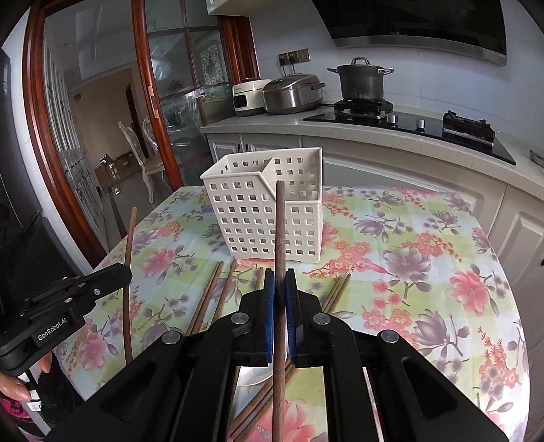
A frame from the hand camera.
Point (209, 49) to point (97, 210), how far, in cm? 223.7cm.
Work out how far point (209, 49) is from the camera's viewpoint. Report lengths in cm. 120.2cm.
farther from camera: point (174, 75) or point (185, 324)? Point (174, 75).
